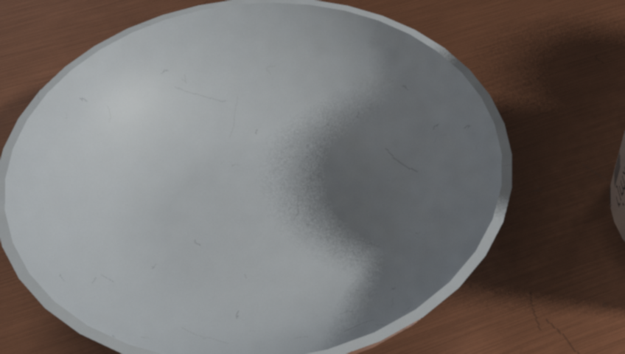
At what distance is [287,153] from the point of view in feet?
1.113

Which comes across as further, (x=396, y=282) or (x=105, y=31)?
(x=105, y=31)

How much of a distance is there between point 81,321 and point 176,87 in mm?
115

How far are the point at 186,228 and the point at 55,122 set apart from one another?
5.5 cm

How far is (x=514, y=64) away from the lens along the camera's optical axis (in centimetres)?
37.3

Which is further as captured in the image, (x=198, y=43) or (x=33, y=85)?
(x=33, y=85)

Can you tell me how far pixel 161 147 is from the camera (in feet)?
1.111

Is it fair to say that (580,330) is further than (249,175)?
No

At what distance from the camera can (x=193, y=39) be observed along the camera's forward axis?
13.65 inches

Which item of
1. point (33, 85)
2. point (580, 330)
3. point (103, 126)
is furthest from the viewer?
point (33, 85)

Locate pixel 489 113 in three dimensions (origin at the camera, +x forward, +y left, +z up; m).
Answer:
(0.303, -0.055, 0.020)

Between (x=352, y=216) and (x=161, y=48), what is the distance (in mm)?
92

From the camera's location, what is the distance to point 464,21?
0.393m

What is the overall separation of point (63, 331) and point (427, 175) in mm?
124

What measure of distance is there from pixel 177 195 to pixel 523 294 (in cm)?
11.7

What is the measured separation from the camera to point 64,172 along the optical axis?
31.5 cm

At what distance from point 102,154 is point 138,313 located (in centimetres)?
6.6

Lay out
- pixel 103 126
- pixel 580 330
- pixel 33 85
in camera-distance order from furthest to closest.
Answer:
pixel 33 85, pixel 103 126, pixel 580 330

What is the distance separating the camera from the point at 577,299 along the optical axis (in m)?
0.297

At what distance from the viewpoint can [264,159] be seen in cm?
33.7

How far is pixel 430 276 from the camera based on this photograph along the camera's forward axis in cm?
28.3

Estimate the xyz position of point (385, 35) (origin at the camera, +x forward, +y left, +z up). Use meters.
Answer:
(0.337, -0.025, 0.049)

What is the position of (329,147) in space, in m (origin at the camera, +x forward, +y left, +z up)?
(0.340, -0.006, 0.010)
